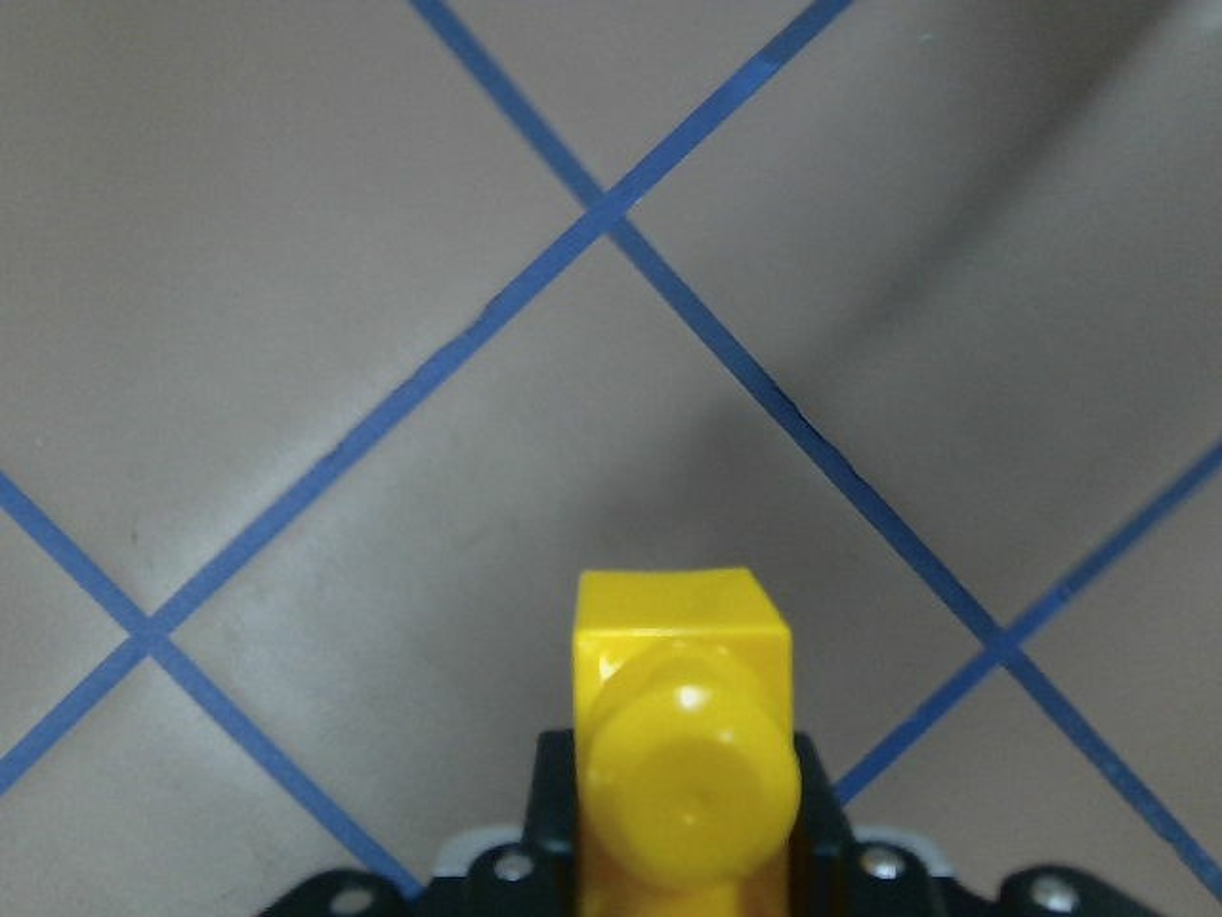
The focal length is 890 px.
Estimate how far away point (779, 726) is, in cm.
12.4
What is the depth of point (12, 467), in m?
0.333
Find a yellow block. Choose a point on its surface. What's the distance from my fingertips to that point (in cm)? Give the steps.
Where the fingertips would meet: at (684, 779), depth ≈ 16.0 cm
Yellow block: at (690, 778), depth ≈ 11.5 cm
Forward = object depth − fingertip depth = 11.5 − 16.0 = -4.5 cm
Right of the fingertips ≈ -0.3 cm
Down from the fingertips ≈ -1.6 cm
Straight-line distance = √(forward² + right² + down²) = √((-4.5)² + (-0.3)² + (-1.6)²) = 4.8 cm
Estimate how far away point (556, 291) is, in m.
0.336
